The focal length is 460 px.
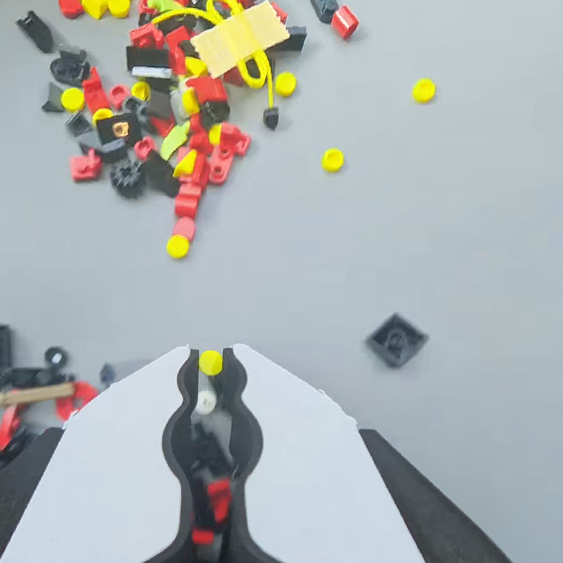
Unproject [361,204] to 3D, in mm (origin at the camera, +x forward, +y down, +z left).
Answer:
(200, -27, -29)

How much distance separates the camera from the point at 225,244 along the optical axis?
184mm

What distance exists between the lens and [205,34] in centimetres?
18.8

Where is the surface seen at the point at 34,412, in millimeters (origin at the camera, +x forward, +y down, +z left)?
(149, 46, 89)

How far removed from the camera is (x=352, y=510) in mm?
73

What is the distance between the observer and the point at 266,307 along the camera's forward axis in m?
0.180

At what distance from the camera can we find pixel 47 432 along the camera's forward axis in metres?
0.082

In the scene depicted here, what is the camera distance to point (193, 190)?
0.586 ft

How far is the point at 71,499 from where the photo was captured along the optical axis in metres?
0.067

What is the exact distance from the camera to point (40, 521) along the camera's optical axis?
0.062 metres

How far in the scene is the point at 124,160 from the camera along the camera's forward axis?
0.594 ft

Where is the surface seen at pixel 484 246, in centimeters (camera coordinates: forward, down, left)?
(20.6, -1.0, -7.8)

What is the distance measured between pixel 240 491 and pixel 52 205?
5.63 inches
